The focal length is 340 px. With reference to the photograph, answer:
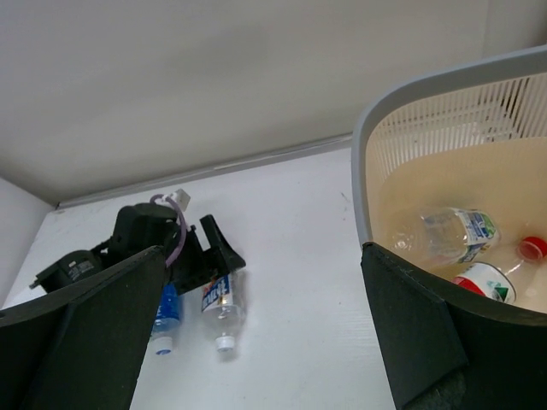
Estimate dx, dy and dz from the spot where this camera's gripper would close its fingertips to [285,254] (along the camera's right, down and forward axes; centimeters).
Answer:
(2.3, 6.7, 46.8)

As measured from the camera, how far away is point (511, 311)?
0.074 meters

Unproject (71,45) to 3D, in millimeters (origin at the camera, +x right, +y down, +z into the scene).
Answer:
(-358, -285, 587)

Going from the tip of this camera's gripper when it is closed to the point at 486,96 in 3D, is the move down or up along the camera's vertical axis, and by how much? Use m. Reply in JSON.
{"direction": "up", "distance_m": 0.127}

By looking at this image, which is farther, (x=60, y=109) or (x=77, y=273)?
(x=60, y=109)

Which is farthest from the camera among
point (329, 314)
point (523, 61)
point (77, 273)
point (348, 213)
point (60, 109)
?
point (60, 109)

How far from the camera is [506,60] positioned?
0.974 feet

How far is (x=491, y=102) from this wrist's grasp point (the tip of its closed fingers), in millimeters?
309

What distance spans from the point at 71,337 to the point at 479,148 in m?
0.422

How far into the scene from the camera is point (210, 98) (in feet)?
2.213

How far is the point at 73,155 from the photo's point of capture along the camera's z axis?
2.698ft

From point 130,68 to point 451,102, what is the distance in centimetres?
55.2

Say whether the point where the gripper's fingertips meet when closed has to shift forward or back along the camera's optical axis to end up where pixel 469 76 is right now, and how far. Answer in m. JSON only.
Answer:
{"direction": "forward", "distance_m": 0.160}

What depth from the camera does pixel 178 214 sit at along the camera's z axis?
17.77 inches

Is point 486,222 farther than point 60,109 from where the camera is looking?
No

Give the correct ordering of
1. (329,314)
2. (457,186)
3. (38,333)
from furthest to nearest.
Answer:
(329,314) > (457,186) > (38,333)

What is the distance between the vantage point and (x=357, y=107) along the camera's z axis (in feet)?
2.237

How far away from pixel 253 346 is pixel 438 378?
1.655 ft

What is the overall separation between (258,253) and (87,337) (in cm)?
55.2

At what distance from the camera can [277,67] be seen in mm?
613

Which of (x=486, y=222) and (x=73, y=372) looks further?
(x=486, y=222)

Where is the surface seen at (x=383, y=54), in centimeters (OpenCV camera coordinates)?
(18.9, -26.8, 58.6)

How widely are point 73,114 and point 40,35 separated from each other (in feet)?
0.576

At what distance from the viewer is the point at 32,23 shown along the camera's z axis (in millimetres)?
556

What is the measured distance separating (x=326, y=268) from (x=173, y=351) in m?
0.306

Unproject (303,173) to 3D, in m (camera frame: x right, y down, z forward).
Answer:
(0.060, -0.070, 0.705)

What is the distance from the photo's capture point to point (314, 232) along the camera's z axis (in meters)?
0.620
